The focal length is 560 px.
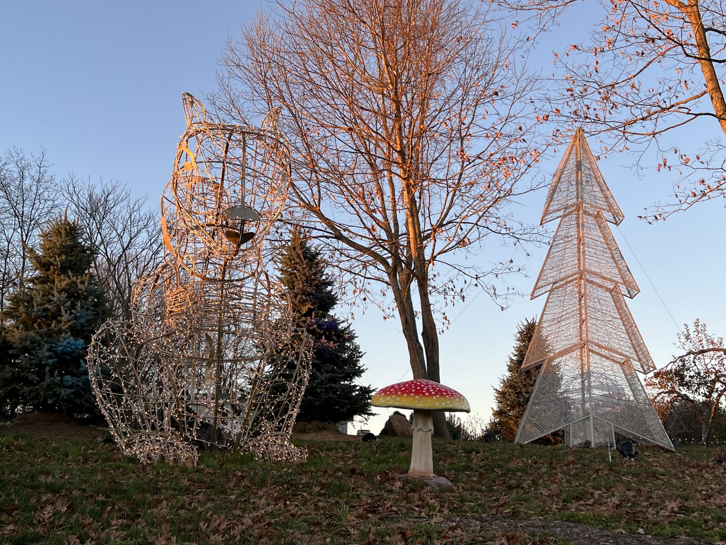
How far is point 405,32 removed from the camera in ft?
41.2

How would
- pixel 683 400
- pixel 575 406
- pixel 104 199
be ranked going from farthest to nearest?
pixel 104 199, pixel 683 400, pixel 575 406

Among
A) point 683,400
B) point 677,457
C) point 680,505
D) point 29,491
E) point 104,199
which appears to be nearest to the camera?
point 29,491

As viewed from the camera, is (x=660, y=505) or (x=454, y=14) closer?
(x=660, y=505)

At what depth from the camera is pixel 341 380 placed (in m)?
15.1

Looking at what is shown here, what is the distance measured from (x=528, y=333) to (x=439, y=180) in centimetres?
1071

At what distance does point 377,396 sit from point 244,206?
315cm

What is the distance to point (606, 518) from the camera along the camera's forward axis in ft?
19.2

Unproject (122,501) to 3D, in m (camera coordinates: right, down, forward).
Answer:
(-2.32, 2.20, 5.40)

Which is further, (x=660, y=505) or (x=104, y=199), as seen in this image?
(x=104, y=199)

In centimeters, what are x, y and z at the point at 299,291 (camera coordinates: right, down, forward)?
(-170, 52, 1505)

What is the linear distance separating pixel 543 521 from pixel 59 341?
11.1 meters

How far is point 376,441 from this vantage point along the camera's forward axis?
35.1 ft

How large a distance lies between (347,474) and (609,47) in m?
7.34

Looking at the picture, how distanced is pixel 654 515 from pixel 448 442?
209 inches

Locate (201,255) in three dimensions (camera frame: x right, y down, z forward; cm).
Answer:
(-226, -24, 786)

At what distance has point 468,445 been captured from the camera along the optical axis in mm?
11055

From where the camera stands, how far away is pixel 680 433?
908 inches

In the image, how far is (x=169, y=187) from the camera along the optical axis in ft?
25.6

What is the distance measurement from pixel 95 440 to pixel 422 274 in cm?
724

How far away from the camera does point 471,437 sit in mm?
18453

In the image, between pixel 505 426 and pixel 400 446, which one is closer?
pixel 400 446

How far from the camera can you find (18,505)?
491 cm
